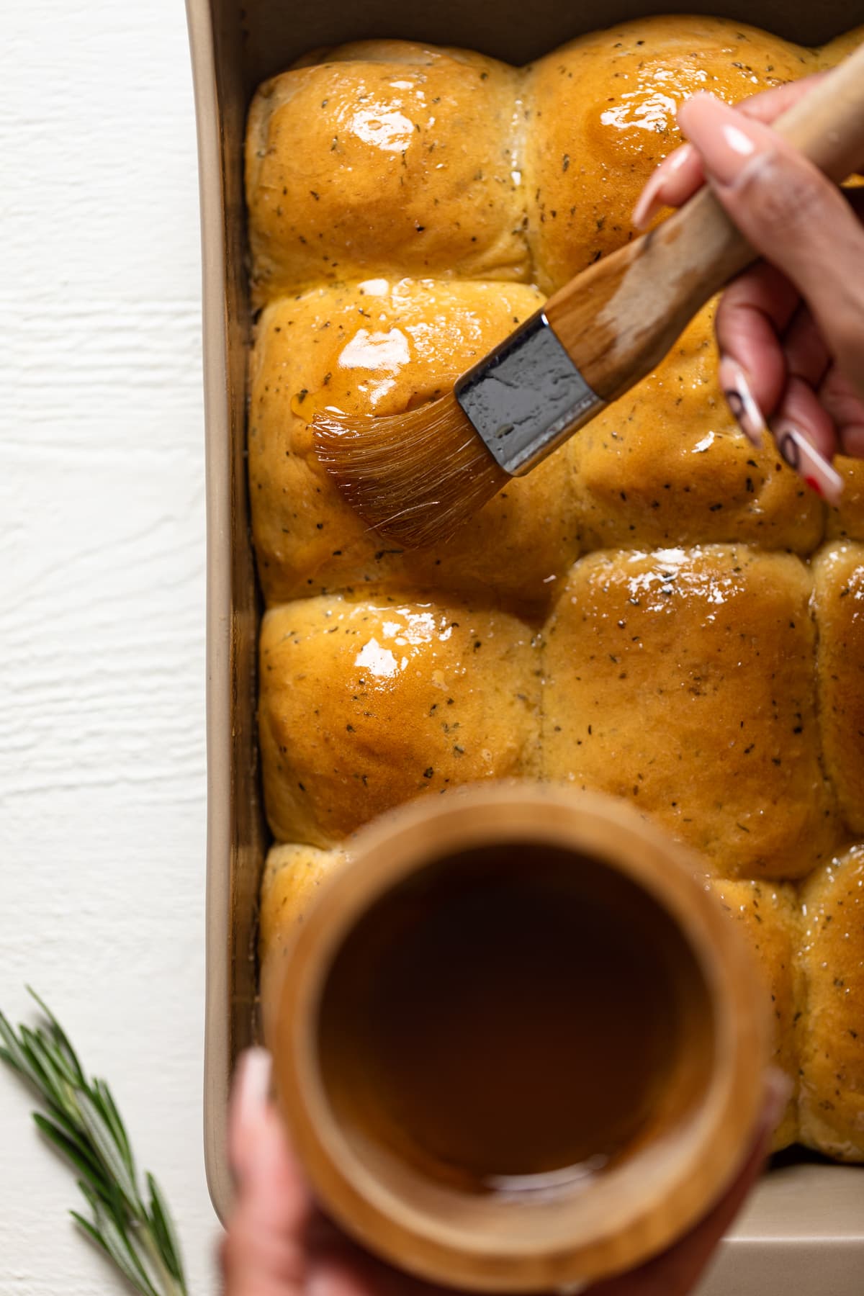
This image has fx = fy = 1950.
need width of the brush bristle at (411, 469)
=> 1.5 inches
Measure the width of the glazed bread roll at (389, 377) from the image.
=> 2.9 inches
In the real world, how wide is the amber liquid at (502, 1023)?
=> 2.4 inches
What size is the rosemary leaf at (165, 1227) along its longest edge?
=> 1.0 inches
